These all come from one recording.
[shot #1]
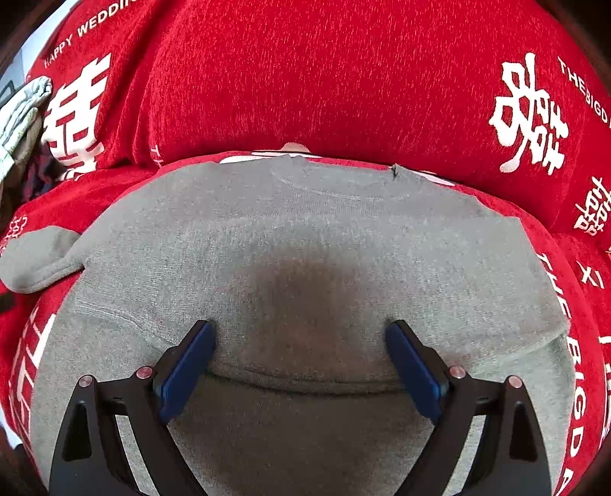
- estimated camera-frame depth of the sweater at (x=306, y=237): 16.4 cm
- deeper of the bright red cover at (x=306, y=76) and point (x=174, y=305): The bright red cover at (x=306, y=76)
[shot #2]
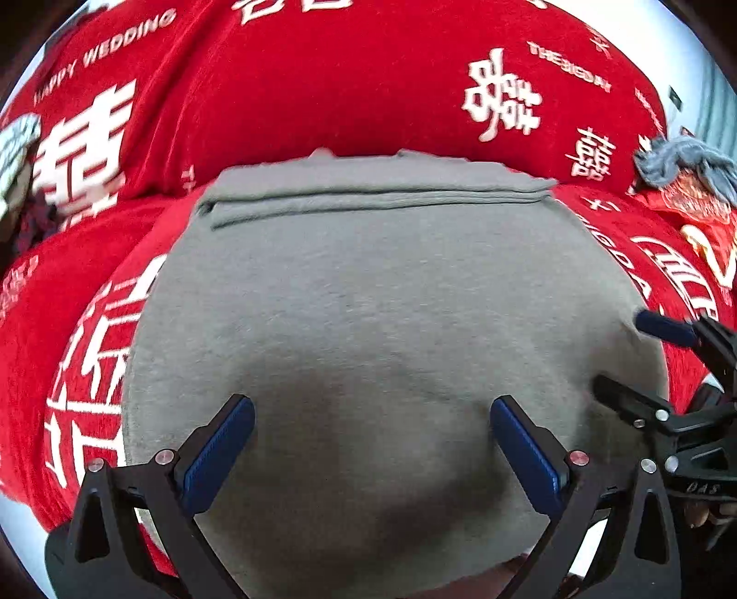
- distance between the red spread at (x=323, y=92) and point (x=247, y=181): 22.2 cm
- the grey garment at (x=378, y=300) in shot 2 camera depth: 16.1 cm
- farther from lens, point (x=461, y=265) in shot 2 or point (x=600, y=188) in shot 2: Point (x=600, y=188) in shot 2
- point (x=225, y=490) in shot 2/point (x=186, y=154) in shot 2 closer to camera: Point (x=225, y=490) in shot 2
